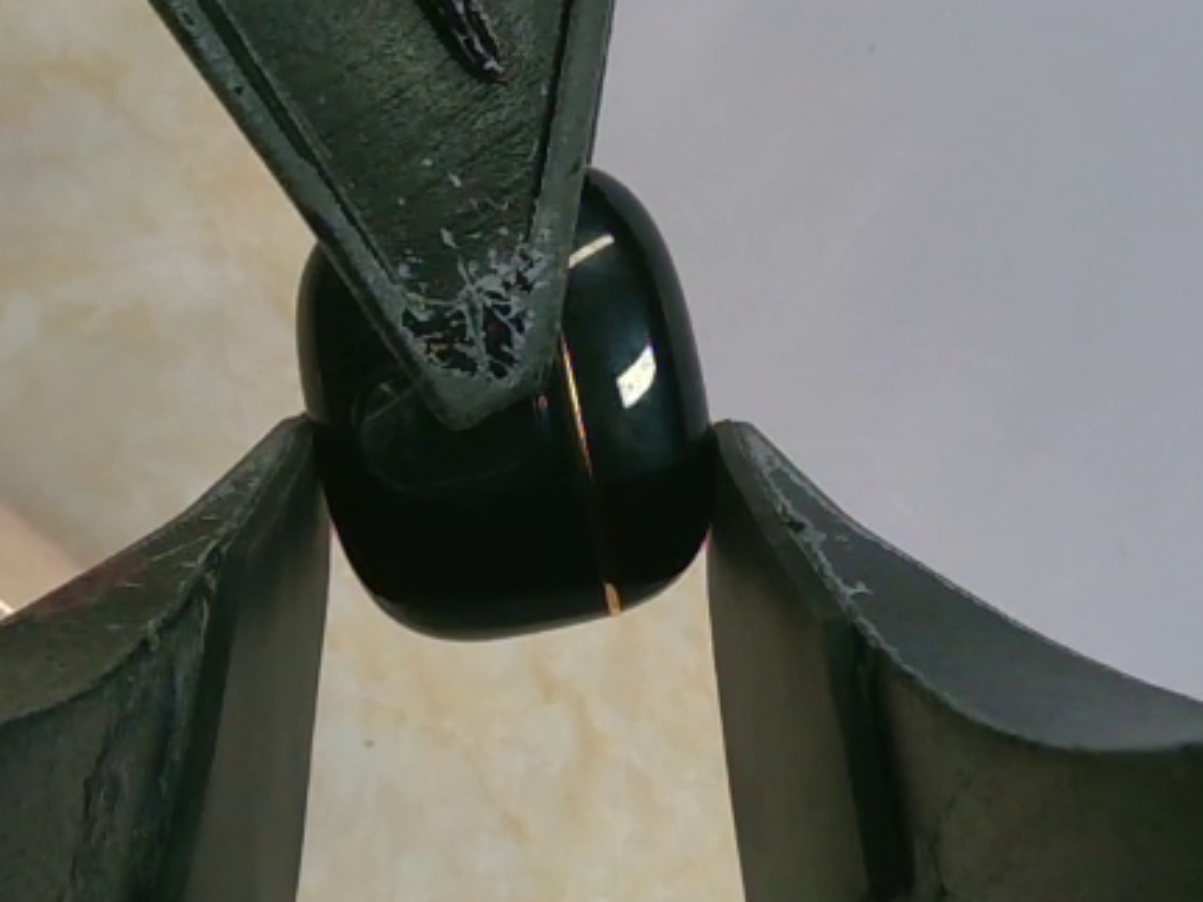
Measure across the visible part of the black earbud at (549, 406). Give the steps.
True span ≈ 4.3 cm
Edges: (320, 463), (699, 369)
Span in the image = √((699 − 320)² + (463 − 369)²) = 390 px
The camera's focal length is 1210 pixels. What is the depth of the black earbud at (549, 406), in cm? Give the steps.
Depth = focal length × true span / span in the image = 1210 × 4.3 / 390 = 13.3 cm
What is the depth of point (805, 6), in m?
0.526
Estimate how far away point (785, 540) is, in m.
0.103
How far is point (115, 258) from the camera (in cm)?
43.3
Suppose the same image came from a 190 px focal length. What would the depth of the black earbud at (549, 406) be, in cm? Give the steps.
Depth = focal length × true span / span in the image = 190 × 4.3 / 390 = 2.1 cm
